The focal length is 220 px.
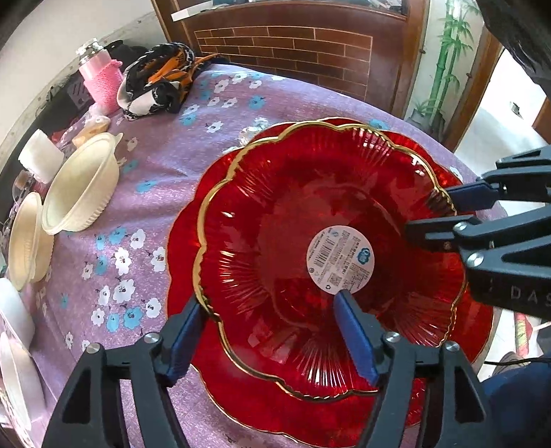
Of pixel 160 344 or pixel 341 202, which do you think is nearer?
pixel 160 344

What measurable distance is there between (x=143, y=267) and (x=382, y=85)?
88.3 centimetres

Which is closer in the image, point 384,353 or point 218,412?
point 384,353

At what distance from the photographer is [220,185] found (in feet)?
0.398

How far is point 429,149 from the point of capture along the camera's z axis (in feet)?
0.570

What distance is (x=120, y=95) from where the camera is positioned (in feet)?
0.883

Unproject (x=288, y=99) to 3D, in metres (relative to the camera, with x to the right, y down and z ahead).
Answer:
(0.015, -0.147, 0.228)

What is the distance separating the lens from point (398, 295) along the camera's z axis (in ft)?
0.403

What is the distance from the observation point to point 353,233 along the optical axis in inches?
5.37

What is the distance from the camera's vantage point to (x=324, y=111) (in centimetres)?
21.0

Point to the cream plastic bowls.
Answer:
[77,187]

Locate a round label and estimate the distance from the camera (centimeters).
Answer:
[340, 259], 13.2 centimeters

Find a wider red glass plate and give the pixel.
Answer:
(259, 416)

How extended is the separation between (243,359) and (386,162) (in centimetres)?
14.8

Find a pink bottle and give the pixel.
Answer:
(100, 80)

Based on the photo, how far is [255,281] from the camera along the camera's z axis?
130 millimetres

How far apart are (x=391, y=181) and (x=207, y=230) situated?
0.403 feet

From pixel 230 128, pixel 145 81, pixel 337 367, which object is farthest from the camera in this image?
pixel 145 81

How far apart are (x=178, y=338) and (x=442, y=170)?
0.189 meters

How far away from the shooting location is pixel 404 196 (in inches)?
5.17

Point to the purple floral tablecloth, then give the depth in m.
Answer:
[159,166], 0.214 m

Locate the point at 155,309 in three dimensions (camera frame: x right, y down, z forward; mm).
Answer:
(-96, 67, 146)
